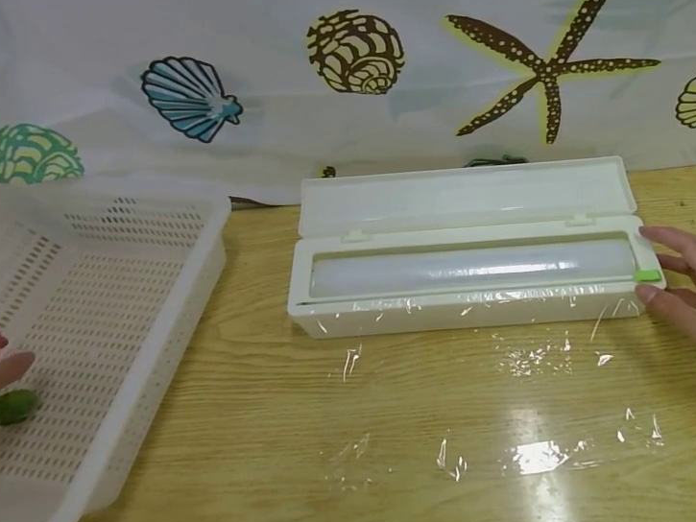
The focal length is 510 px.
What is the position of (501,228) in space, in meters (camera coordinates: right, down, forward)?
(0.148, -0.035, 0.476)

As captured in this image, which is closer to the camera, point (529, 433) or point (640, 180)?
point (529, 433)

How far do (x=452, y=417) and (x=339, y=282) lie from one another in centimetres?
17.4

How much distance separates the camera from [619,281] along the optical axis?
17.21 inches

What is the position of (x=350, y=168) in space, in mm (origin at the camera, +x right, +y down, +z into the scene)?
(4, -121, 603)

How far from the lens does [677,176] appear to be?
0.564 meters

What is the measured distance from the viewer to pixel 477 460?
1.481 feet

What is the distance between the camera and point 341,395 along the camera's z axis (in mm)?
504

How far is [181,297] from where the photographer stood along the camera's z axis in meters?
0.478

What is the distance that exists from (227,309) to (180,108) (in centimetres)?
23.3

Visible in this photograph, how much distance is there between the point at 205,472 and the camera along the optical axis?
492 millimetres

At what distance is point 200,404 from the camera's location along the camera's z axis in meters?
0.532

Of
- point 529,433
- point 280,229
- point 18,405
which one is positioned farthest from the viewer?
point 280,229

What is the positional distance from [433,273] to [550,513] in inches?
9.46

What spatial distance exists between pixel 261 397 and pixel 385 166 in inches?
11.84

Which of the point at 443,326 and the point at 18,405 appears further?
the point at 18,405

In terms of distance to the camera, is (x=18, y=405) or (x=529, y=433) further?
(x=18, y=405)

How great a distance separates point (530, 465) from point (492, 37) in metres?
0.409

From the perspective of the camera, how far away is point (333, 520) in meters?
0.449

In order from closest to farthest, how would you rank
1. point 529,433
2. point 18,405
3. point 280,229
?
point 529,433
point 18,405
point 280,229

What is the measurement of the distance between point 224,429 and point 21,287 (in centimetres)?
29.8

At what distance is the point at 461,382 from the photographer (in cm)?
48.7

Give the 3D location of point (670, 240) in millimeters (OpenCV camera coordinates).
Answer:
(283, -19, 410)
